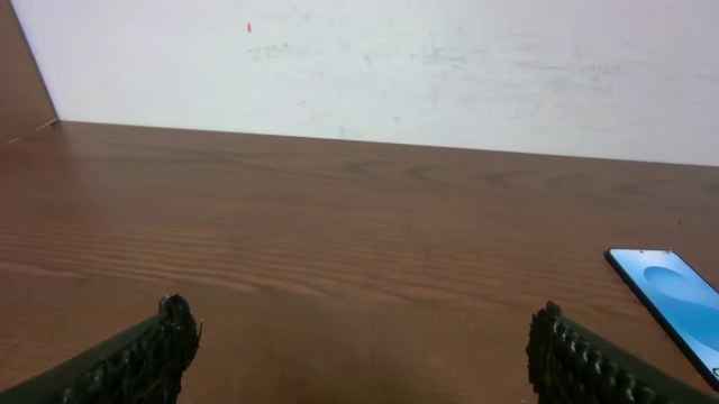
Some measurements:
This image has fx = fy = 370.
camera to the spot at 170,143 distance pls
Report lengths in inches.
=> 22.5 in.
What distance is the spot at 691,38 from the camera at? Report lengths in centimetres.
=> 52.1 cm.
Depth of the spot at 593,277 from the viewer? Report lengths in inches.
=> 14.3 in.
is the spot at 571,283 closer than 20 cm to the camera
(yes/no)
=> No.
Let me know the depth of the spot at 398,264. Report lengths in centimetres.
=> 36.4 cm.
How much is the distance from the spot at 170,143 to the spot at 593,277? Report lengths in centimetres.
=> 59.9 cm.
